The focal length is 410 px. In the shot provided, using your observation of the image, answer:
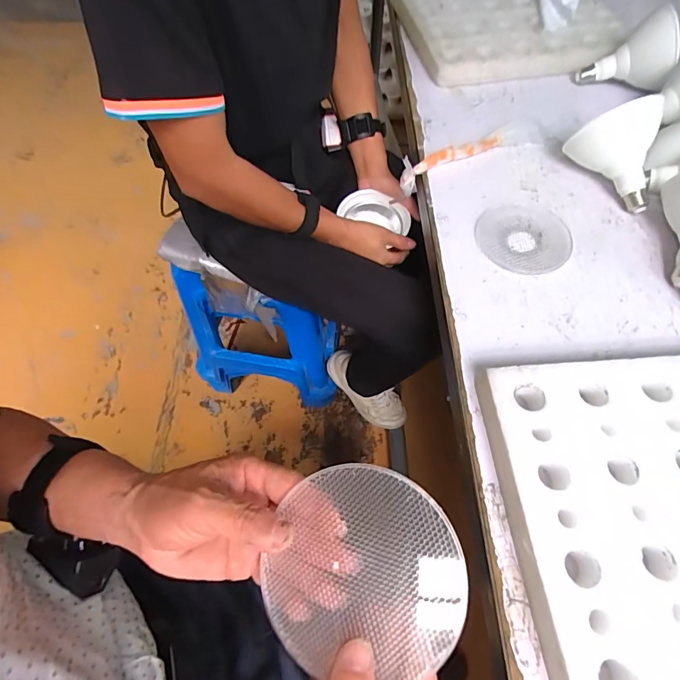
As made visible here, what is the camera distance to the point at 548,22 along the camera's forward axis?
74.0 cm

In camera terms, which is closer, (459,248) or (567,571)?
(567,571)

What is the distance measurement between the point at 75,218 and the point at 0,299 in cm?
40.6

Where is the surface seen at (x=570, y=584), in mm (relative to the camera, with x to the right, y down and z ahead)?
(176, 186, 315)

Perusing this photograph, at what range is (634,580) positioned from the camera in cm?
32.0

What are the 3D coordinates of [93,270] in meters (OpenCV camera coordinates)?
(-0.882, -0.248, 1.480)

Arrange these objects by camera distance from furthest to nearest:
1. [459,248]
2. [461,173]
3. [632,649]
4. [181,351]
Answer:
[181,351]
[461,173]
[459,248]
[632,649]

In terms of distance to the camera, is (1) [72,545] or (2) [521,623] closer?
(1) [72,545]

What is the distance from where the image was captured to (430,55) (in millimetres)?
699

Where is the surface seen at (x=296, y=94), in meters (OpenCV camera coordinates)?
(-0.057, -0.318, 0.537)

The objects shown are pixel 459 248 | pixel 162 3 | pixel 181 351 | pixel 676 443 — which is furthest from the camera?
pixel 181 351

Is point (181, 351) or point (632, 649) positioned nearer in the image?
point (632, 649)

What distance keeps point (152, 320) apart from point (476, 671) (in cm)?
130.7

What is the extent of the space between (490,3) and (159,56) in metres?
0.682

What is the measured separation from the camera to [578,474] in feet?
1.175

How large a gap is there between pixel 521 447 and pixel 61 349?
4.781 feet

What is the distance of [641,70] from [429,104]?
1.127 feet

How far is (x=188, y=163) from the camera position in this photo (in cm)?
44.4

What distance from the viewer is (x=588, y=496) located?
1.149ft

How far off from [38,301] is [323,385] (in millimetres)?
1068

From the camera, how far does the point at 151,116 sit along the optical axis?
1.274 feet

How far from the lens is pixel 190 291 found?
83.6 cm

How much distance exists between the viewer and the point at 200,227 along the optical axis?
634 mm
